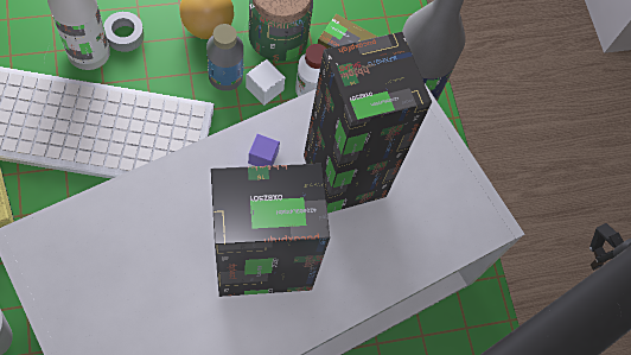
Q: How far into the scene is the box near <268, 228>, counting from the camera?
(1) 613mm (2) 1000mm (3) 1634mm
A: (1) 613mm
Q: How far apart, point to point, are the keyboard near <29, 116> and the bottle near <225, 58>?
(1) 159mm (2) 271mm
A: (2) 271mm
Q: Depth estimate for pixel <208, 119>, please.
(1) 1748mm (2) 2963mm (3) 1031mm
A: (3) 1031mm
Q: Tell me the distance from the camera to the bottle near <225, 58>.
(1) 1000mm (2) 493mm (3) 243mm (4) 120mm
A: (1) 1000mm
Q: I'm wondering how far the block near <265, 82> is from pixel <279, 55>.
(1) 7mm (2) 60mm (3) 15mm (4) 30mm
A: (2) 60mm
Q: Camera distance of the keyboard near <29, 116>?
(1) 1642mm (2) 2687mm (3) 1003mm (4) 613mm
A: (3) 1003mm
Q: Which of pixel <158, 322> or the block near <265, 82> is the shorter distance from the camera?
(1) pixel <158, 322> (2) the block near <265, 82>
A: (1) pixel <158, 322>
